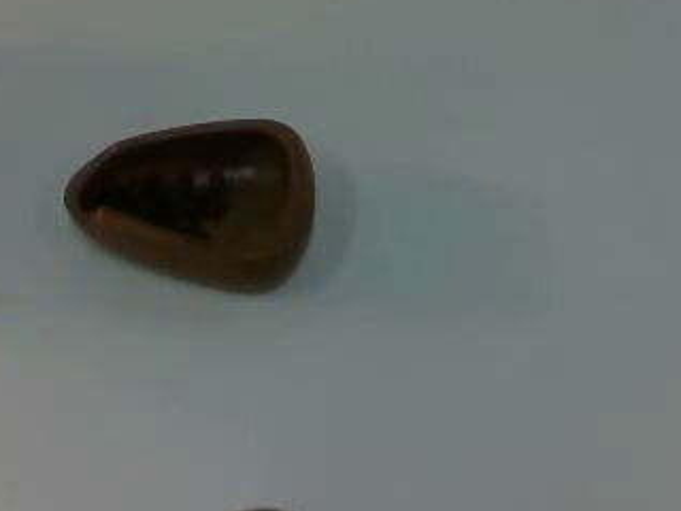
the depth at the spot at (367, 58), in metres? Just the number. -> 0.574
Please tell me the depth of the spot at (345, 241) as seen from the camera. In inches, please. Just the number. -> 19.9
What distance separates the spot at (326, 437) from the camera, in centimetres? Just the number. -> 44.8
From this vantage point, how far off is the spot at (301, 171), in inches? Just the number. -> 19.2
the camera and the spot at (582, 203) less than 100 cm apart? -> yes
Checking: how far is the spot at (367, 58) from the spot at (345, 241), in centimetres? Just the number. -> 10.7
